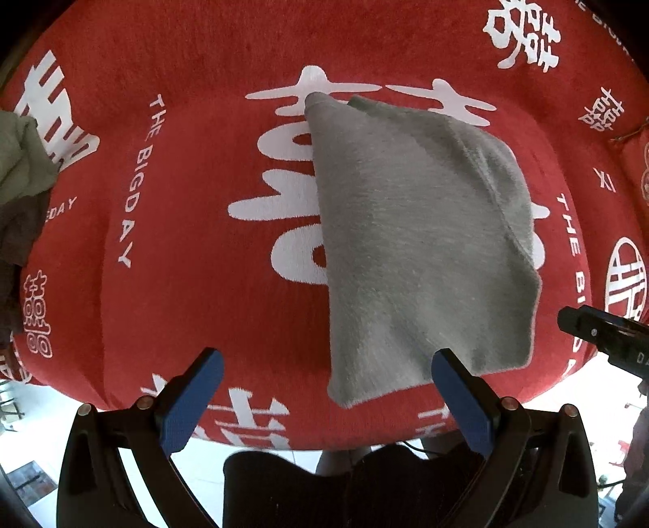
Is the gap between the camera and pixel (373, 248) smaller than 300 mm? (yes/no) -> Yes.
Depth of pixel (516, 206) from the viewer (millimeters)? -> It's about 181 mm away.
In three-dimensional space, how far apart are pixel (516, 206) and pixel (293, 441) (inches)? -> approx 13 in
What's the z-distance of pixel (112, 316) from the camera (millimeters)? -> Looks like 238 mm.
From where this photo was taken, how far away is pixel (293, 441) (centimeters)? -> 23 cm.
